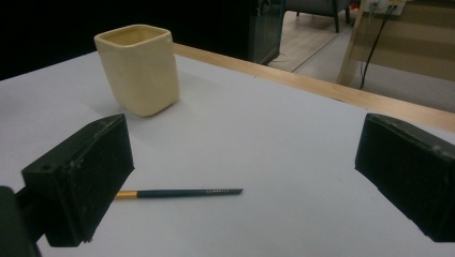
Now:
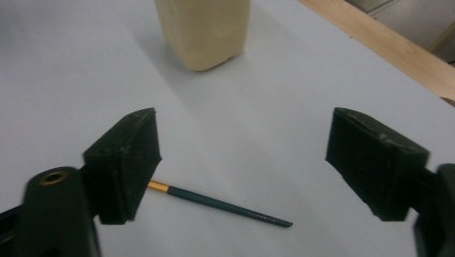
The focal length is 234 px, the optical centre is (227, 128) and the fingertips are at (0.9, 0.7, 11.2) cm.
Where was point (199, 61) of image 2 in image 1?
[146, 107]
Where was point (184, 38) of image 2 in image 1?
[131, 89]
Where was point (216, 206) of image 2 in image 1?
[180, 195]
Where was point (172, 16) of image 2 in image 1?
[121, 76]
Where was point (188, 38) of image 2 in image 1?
[135, 88]
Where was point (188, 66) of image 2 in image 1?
[138, 114]
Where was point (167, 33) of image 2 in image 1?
[119, 94]
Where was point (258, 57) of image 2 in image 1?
[192, 100]
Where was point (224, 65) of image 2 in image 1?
[168, 110]
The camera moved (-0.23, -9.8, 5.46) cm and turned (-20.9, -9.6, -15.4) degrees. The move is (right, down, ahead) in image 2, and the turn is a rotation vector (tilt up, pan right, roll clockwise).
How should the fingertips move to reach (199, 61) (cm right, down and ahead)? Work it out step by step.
In image 1: (146, 107)
Lens distortion: small
Without the rotation = (146, 107) rotated by (20.9, 9.6, 15.4) degrees = (202, -1)
Parallax in y = -1 − 61 = -62 px
Pixels from centre = -1 − 128 = -129 px
Depth = (focal length × move down − pixels from centre × move ahead) / parallax = (234 × (-9.8) − (-129) × 5.46) / (-62) = (-2293.2 − (-704.34)) / (-62) = -1588.86 / (-62) = 25.6 cm
Right of the camera = (x − centre x) × depth / focal length = (199 − 227) × 25.6 / 234 = -3.1 cm
Down from the camera = (y − centre y) × depth / focal length = (61 − 128) × 25.6 / 234 = -7.3 cm
From the fingertips = (right, down, depth) − fingertips = (-3.1, -7.3, 25.6) − (0.9, 0.7, 11.2) = (-4.0, -8.0, 14.4) cm
Between the fingers? no
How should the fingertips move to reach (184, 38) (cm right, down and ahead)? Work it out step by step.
In image 1: (131, 89)
Lens distortion: small
Without the rotation = (131, 89) rotated by (20.9, 9.6, 15.4) degrees = (190, -26)
Parallax in y = -26 − 38 = -64 px
Pixels from centre = -26 − 128 = -154 px
Depth = (focal length × move down − pixels from centre × move ahead) / parallax = (234 × (-9.8) − (-154) × 5.46) / (-64) = (-2293.2 − (-840.84)) / (-64) = -1452.36 / (-64) = 22.7 cm
Right of the camera = (x − centre x) × depth / focal length = (184 − 227) × 22.7 / 234 = -4.2 cm
Down from the camera = (y − centre y) × depth / focal length = (38 − 128) × 22.7 / 234 = -8.7 cm
From the fingertips = (right, down, depth) − fingertips = (-4.2, -8.7, 22.7) − (0.9, 0.7, 11.2) = (-5.1, -9.4, 11.5) cm
Between the fingers? no
